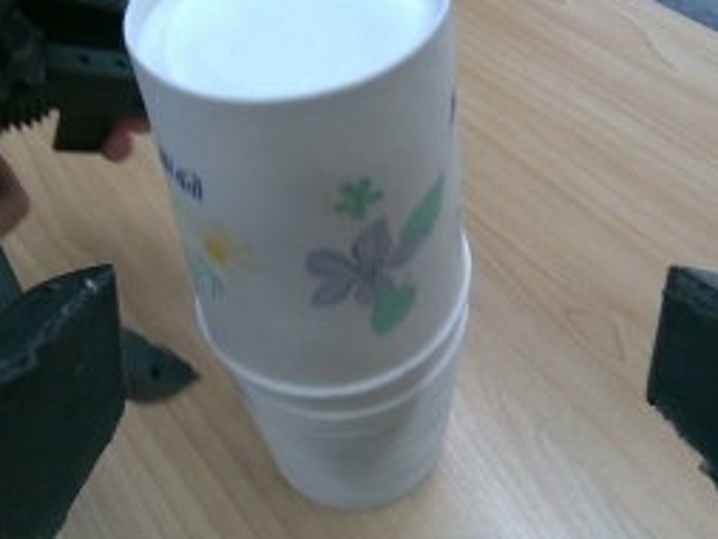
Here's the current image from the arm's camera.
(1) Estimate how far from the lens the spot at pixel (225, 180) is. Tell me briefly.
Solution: 4.0 inches.
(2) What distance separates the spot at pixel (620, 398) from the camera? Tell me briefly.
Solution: Looks like 10.1 inches.
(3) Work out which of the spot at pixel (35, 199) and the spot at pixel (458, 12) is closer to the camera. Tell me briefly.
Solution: The spot at pixel (35, 199) is nearer.
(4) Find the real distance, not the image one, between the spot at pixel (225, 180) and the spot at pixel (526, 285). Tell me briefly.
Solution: Roughly 8.4 inches in a straight line.
